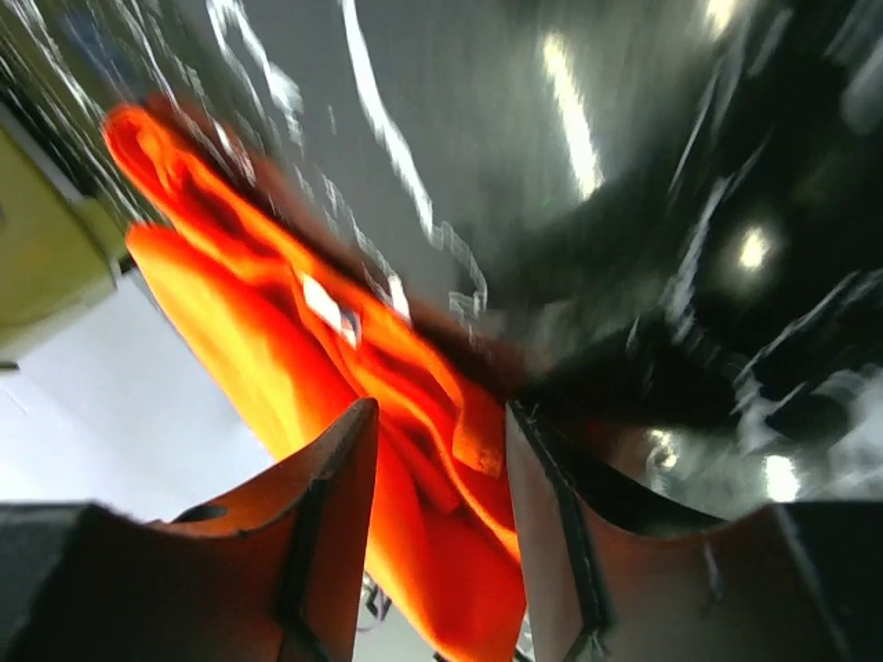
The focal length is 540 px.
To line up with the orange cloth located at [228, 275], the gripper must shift left.
